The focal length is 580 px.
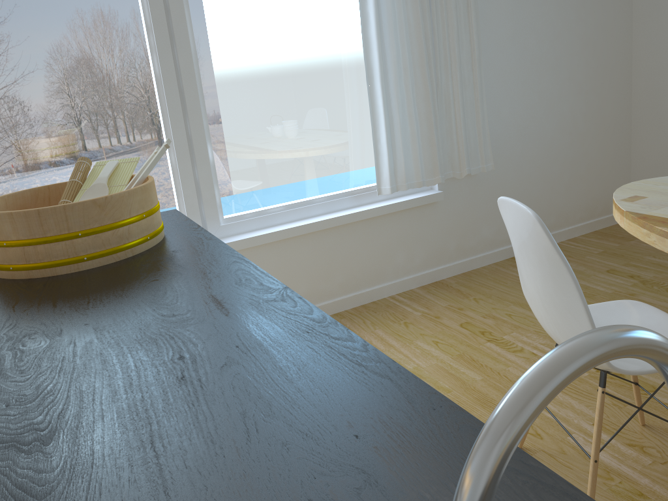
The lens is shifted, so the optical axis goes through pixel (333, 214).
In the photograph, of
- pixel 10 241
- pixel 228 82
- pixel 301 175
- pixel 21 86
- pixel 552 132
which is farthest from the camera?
pixel 552 132

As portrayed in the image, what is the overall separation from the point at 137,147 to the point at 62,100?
0.36m

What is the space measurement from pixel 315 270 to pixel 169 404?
245cm

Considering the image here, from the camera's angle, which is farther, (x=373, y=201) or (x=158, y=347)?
(x=373, y=201)

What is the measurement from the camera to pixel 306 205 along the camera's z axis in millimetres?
3074

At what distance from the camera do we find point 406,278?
3.35 metres

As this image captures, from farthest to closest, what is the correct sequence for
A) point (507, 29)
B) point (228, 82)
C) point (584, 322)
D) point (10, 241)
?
point (507, 29) → point (228, 82) → point (584, 322) → point (10, 241)

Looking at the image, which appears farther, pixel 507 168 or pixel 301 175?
pixel 507 168

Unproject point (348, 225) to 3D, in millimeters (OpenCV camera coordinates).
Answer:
(79, 61, 3123)

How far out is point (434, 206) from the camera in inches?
133

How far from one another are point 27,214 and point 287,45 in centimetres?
201

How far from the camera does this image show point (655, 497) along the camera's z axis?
5.41ft

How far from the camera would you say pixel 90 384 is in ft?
2.26

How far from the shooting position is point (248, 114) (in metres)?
2.87

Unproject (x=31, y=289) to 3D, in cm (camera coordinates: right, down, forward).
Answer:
(-56, 14, 108)

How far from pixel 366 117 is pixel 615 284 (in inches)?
63.9

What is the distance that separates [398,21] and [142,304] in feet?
7.92

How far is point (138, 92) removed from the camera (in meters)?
2.61

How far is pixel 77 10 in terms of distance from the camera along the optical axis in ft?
8.03

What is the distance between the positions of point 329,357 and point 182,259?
1.82 ft

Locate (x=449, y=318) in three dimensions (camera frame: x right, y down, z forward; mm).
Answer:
(591, 531, 2948)

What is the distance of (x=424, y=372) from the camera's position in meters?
2.46

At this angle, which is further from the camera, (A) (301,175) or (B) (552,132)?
(B) (552,132)
